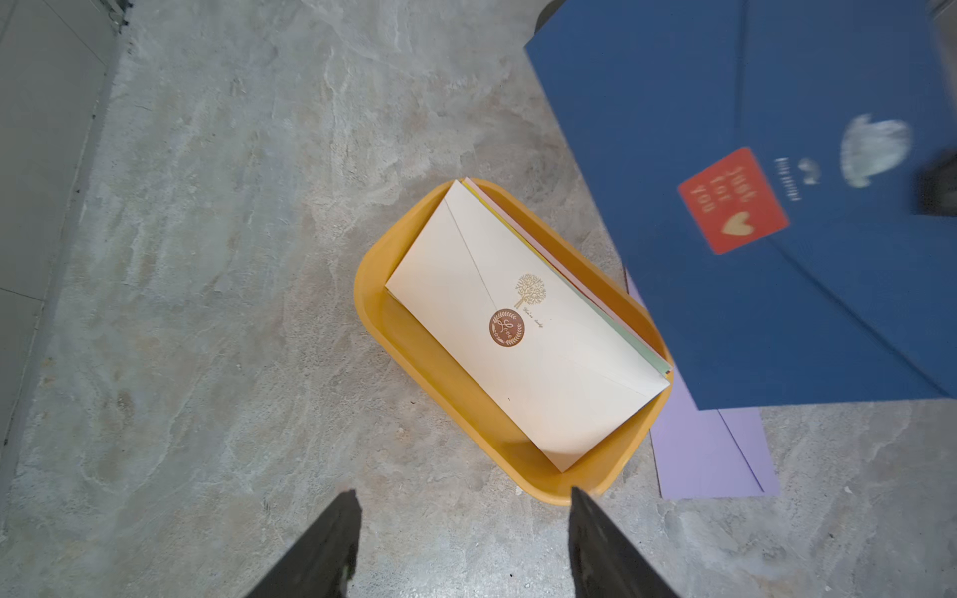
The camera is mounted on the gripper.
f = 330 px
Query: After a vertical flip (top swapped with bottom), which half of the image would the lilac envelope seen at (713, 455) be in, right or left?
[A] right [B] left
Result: A
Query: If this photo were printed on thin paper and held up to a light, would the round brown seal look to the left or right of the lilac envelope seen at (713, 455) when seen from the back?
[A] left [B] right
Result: B
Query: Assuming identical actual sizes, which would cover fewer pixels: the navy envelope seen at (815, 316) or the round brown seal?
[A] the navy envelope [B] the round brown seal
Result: B
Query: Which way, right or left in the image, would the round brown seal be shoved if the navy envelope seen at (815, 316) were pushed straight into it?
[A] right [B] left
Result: B
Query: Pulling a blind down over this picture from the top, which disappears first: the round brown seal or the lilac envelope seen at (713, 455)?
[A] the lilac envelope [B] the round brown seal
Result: B
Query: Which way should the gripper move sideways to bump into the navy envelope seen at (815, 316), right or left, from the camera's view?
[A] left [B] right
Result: B
